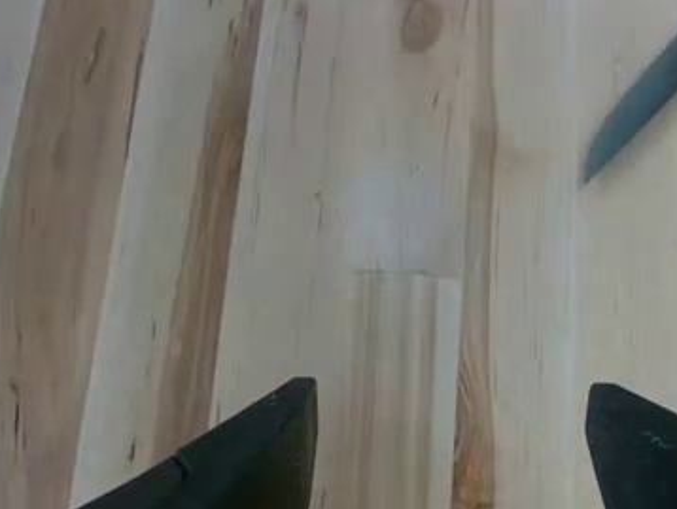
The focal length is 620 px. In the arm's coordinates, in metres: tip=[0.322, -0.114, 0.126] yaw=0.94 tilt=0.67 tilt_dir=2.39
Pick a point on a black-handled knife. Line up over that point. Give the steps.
Black-handled knife: at (672, 67)
Going straight down, the gripper lands at: (396, 466)
Error right in the picture ≈ 0.112 m
Error up in the picture ≈ 0.159 m
Picture right, in the arm's axes = (cos(yaw), sin(yaw)) = (cos(0.94), sin(0.94)) = (0.590, 0.808)
Picture up, in the arm's axes = (-sin(yaw), cos(yaw)) = (-0.808, 0.590)
Move = error right × picture right + error up × picture up = 0.112 × (0.590, 0.808) + 0.159 × (-0.808, 0.590) = (-0.062, 0.184) m
New position = tip + move = (0.322, -0.114) + (-0.062, 0.184) = (0.260, 0.070) m
Length of the move = √((-0.062)² + 0.184²) = 0.194 m
Already lined up (within 0.02 m)? 0.194 ≥ 0.02, so no
